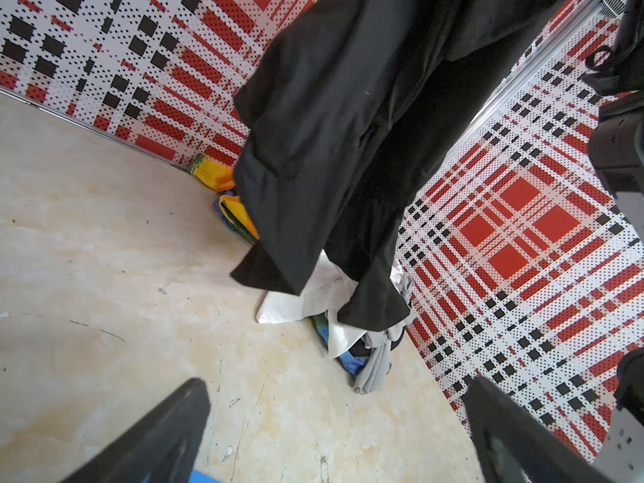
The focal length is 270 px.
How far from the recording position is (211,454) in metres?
0.267

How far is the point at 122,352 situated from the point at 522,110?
3.437 feet

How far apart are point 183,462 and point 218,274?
1.189ft

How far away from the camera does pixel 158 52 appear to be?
458 millimetres

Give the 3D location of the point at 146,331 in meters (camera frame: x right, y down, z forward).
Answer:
(-0.186, 0.090, 0.302)

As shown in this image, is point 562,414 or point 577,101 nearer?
point 562,414

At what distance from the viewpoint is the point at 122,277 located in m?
0.324

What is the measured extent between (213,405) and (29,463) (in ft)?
0.438

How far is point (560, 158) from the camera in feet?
2.276

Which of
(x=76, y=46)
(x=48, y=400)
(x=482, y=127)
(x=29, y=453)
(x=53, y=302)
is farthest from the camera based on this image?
(x=482, y=127)

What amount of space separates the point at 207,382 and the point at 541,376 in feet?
2.448

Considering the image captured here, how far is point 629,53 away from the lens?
0.721 feet

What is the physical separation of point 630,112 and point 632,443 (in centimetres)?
31.9

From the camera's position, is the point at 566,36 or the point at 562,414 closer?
the point at 562,414

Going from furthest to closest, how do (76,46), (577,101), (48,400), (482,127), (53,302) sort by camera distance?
1. (482,127)
2. (577,101)
3. (76,46)
4. (53,302)
5. (48,400)

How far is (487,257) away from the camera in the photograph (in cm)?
75.3

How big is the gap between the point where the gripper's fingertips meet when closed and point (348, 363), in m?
0.403

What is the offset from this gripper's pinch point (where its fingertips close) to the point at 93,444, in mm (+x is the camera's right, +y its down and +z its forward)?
(-180, 95, 126)

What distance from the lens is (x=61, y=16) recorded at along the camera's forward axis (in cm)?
39.2

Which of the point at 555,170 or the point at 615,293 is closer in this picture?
the point at 615,293

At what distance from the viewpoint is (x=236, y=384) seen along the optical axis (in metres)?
0.331

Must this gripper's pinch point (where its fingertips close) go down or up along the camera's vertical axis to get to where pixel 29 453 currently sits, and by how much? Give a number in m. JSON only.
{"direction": "down", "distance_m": 0.085}

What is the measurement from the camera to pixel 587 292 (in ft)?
1.995

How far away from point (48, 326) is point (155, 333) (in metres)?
0.084

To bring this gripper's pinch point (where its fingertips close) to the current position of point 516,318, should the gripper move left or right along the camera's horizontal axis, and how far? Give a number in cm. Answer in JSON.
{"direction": "right", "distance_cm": 50.7}

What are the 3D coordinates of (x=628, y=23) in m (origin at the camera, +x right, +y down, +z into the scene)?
(0.261, -0.174, 0.216)

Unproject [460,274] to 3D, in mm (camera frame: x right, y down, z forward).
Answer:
(412, 90, 785)
